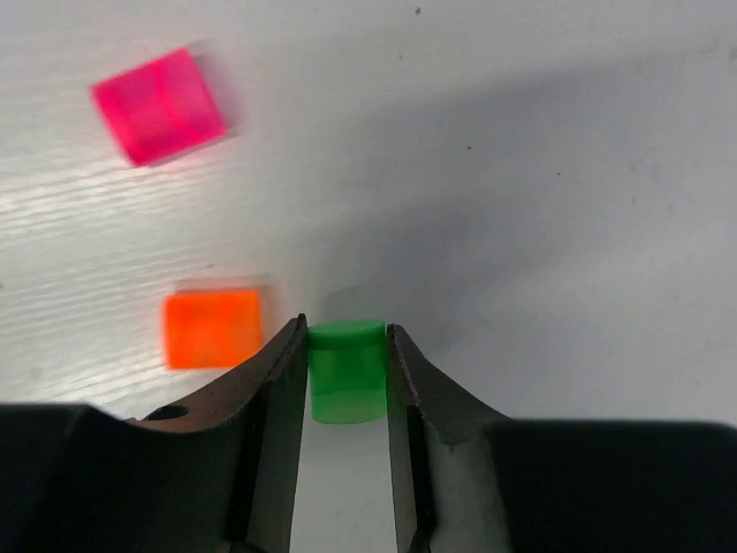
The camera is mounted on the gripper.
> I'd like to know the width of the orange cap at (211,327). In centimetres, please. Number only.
3.2
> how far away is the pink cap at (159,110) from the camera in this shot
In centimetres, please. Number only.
13.2
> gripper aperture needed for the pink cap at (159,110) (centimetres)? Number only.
3.0
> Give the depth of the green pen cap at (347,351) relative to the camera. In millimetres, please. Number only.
138
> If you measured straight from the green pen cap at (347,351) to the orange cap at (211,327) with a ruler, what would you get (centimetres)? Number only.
4.8
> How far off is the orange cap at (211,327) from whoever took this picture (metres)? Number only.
0.151
